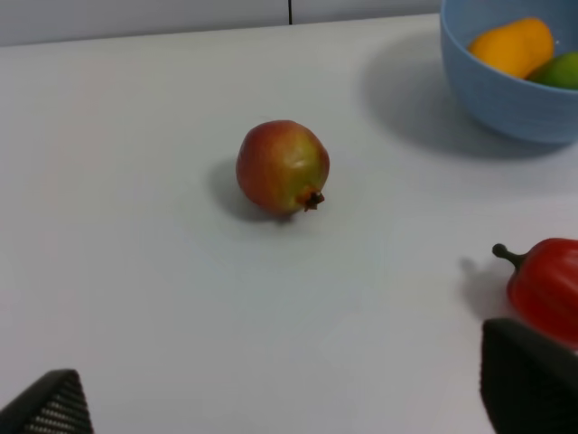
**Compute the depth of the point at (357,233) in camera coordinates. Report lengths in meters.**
0.409 m

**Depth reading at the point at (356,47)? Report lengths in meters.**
0.574 m

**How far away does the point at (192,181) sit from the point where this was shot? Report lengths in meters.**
0.445 m

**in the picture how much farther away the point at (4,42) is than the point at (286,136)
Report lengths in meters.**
0.220 m

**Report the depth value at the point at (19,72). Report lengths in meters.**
0.541 m

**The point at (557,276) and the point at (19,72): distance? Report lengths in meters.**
0.508 m

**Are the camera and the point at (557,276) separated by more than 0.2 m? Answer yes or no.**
Yes

